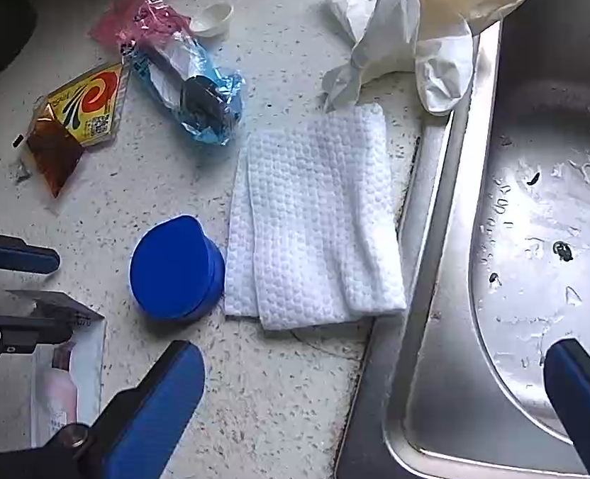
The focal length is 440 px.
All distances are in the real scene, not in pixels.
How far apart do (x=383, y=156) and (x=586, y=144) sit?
1.015ft

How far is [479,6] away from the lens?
17.9 cm

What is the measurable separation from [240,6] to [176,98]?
3.33 inches

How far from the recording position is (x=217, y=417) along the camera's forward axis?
18.1cm

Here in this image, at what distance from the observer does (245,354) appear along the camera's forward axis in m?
0.186

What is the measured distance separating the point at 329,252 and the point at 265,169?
0.052 m

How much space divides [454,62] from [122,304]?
0.662 feet

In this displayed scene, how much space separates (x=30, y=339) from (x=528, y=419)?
0.233 metres

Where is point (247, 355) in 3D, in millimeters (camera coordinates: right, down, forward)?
(-22, 51, 186)

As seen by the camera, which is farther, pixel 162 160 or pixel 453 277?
pixel 162 160

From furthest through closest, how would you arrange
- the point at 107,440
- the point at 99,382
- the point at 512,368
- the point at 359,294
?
the point at 512,368
the point at 99,382
the point at 359,294
the point at 107,440

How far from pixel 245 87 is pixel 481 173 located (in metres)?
0.136

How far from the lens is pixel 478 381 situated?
0.159 meters

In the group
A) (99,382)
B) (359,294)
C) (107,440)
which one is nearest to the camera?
(107,440)

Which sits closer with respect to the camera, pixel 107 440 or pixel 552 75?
pixel 107 440

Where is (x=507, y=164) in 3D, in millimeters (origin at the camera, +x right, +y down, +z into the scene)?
(199, -71, 369)

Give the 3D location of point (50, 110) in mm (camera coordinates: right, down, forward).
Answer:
(-175, -86, 260)

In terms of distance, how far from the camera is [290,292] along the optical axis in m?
0.179

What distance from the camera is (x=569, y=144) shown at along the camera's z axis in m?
0.357

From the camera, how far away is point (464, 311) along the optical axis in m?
0.169

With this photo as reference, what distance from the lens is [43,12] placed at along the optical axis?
34.8cm

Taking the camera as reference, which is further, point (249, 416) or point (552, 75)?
point (552, 75)

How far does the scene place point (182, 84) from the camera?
224 mm
